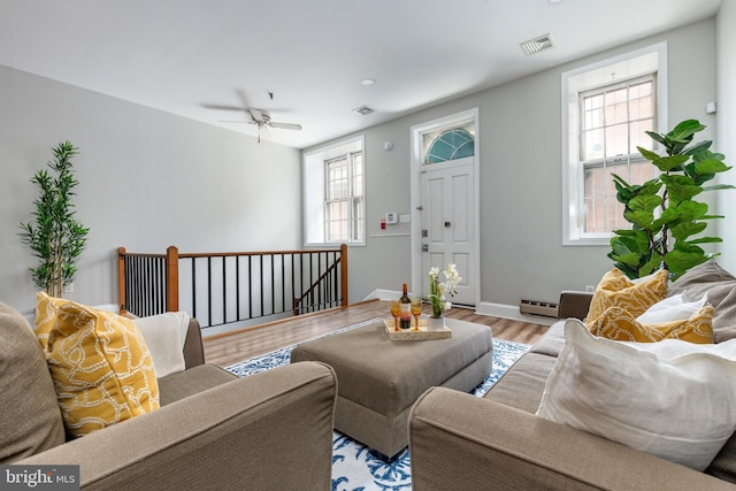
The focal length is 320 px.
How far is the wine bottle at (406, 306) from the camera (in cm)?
190.7
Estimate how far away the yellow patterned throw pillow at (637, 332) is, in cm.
82.5
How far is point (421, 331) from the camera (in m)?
1.83
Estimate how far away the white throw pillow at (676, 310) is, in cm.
104.5
